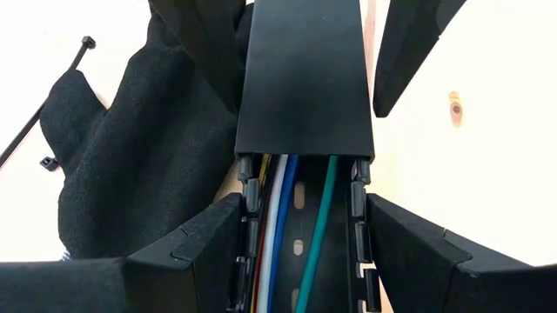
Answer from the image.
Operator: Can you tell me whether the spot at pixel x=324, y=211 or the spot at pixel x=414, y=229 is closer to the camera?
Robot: the spot at pixel x=414, y=229
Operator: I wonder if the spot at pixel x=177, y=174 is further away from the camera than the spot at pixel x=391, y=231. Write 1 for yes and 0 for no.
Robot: 1
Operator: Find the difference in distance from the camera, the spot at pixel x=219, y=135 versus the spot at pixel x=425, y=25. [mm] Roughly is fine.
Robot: approx. 66 mm
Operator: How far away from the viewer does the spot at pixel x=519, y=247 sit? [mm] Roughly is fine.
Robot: approx. 134 mm
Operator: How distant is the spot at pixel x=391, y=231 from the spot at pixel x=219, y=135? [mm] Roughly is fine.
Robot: approx. 100 mm
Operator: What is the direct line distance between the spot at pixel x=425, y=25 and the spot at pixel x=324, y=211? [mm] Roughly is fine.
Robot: approx. 74 mm
